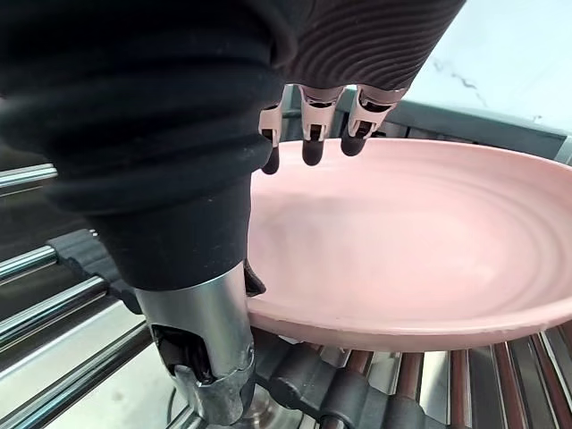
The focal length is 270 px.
Compare the depth of pixel (319,222) and pixel (392,261); which is closer to the camera? Tell me briefly.
Answer: Of pixel (319,222) and pixel (392,261), the camera is closer to pixel (392,261).
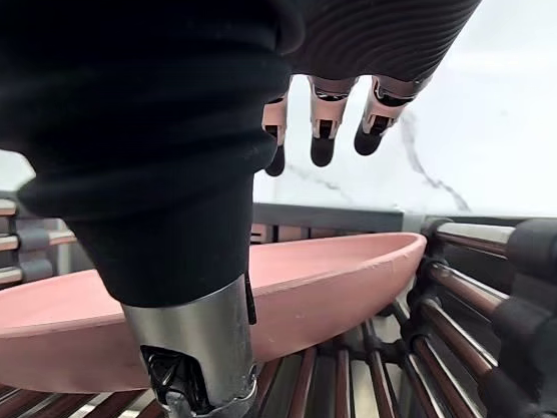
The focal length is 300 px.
Compare the depth of pixel (308,279) and pixel (242,271); which is closer to the camera? Tell me briefly.
Answer: Of pixel (308,279) and pixel (242,271), the camera is closer to pixel (242,271).
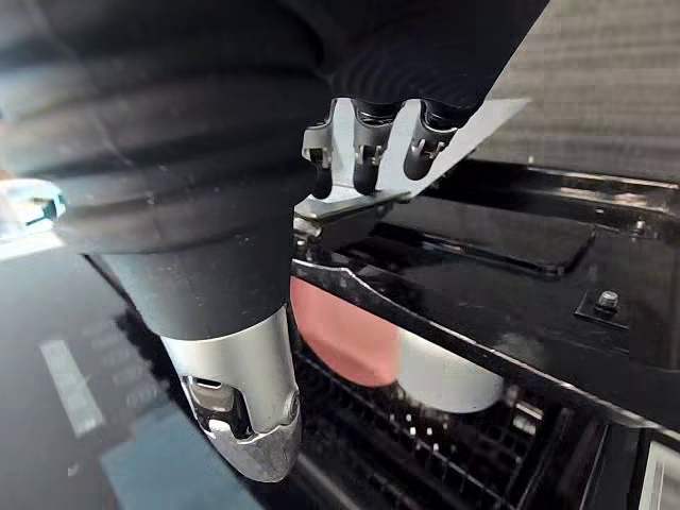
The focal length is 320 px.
Compare the depth of pixel (289,224) and pixel (592,158); which is closer to the camera? Tell me briefly.
Answer: Of pixel (289,224) and pixel (592,158), the camera is closer to pixel (289,224).
